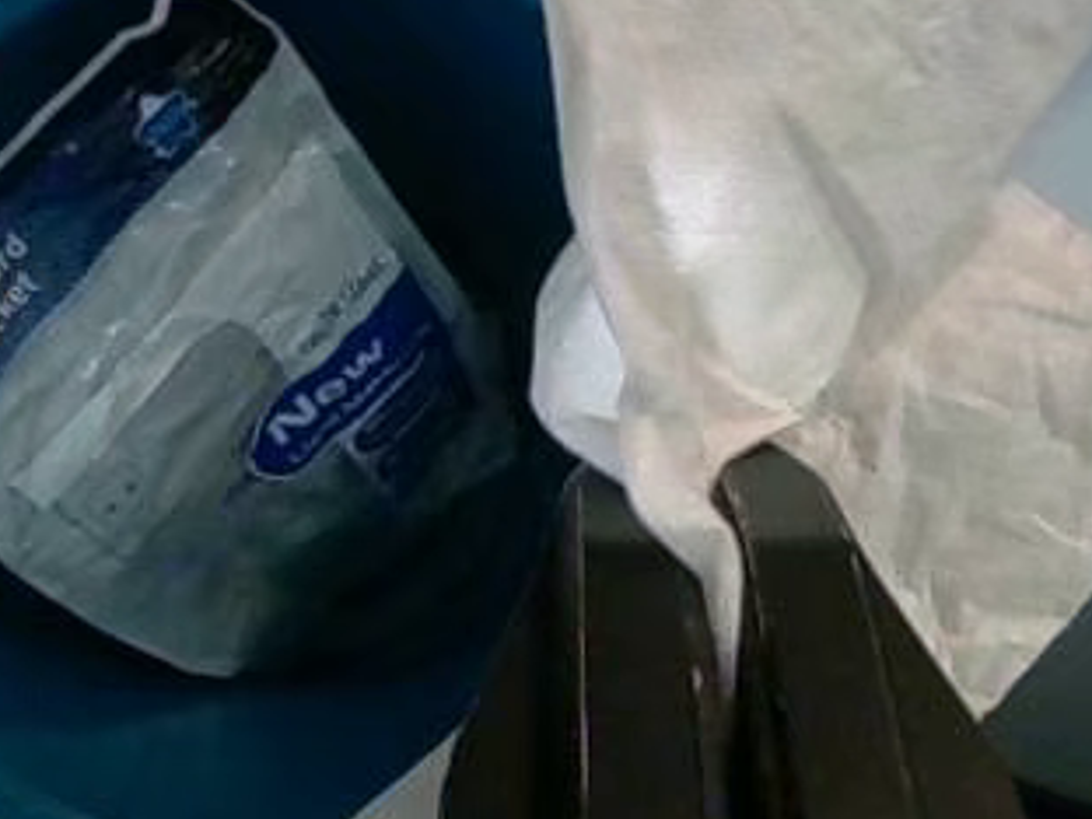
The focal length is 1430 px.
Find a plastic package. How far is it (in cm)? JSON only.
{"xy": [169, 358], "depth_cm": 47.7}
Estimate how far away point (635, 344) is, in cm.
9.5
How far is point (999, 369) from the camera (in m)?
0.123
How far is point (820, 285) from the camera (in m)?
0.108
